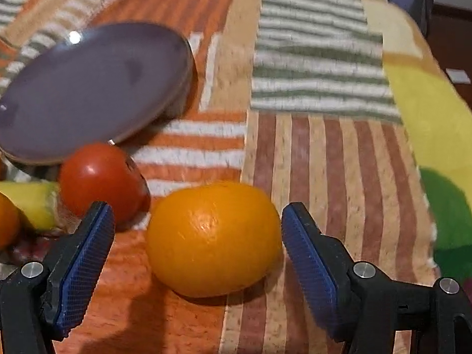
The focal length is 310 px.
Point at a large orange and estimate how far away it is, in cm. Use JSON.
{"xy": [211, 238], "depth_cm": 12.1}
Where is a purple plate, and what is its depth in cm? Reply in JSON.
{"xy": [102, 85], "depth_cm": 27.0}
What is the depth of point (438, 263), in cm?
13.9
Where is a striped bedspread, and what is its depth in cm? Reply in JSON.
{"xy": [321, 99], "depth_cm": 23.6}
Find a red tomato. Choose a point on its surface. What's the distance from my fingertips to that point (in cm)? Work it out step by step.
Where the fingertips would meet: pixel (198, 218), depth: about 12.9 cm
Red tomato: pixel (99, 171), depth: about 16.3 cm
Forward = object depth - fingertip depth = 16.3 - 12.9 = 3.4 cm
Right of the fingertips: about -5.3 cm
Down from the fingertips: about -1.5 cm
Straight-line distance = sqrt(forward^2 + right^2 + down^2) = sqrt(3.4^2 + (-5.3)^2 + (-1.5)^2) = 6.5 cm
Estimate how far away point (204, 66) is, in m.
0.267
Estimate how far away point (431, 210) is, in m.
0.160
